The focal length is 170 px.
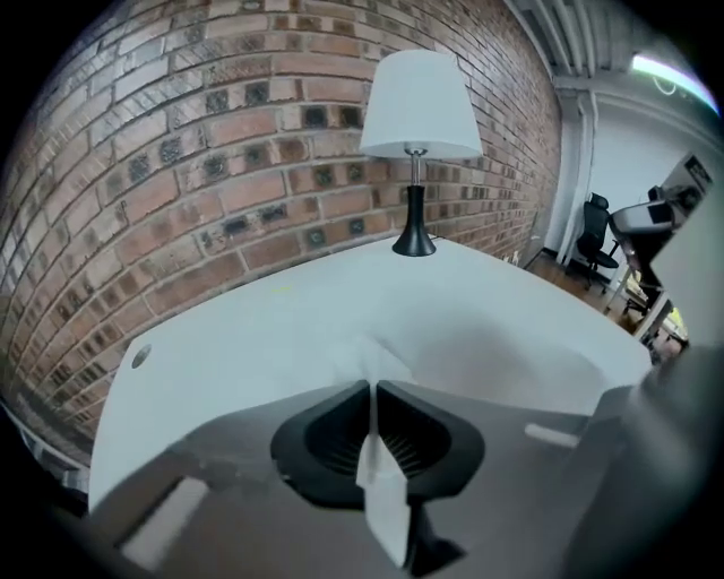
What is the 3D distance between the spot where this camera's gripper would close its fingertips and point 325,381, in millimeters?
64

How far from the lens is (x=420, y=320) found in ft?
0.641

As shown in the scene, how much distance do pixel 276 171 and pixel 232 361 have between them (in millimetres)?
311

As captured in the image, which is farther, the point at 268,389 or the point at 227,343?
the point at 227,343

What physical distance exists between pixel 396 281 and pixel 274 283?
22.3 centimetres

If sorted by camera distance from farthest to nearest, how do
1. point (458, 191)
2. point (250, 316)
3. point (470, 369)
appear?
point (458, 191), point (250, 316), point (470, 369)

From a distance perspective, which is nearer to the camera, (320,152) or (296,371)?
(296,371)

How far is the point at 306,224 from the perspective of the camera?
1.061 feet

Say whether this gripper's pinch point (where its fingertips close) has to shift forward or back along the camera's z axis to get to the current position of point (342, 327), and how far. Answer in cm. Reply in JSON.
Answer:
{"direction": "forward", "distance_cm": 8.9}

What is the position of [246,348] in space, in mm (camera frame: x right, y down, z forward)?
(-148, 66, 180)

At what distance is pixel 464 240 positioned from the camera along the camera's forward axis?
632 millimetres

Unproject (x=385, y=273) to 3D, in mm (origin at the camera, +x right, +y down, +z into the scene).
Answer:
(32, -38, 291)

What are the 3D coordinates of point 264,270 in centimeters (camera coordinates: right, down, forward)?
(-21.3, -5.1, 32.3)

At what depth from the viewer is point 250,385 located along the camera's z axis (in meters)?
0.141

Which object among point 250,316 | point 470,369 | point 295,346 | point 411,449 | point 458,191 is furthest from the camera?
point 458,191

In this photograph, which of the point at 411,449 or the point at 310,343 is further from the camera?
the point at 310,343

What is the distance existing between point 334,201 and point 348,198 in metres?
0.035

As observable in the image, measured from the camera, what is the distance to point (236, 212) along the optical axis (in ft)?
0.803

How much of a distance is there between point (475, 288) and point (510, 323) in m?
0.077

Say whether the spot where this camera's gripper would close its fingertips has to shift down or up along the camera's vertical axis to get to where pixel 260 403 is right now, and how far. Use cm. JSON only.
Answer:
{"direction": "down", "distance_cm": 4.6}

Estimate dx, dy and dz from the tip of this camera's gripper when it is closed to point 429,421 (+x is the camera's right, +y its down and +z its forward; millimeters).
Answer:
(19, 1, -49)

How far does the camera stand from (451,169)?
43.2cm

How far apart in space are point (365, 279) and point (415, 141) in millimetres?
214

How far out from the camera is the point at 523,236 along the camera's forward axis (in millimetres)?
1071

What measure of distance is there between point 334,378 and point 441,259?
0.943 ft

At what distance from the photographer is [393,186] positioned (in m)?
0.375

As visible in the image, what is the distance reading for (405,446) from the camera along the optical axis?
75mm
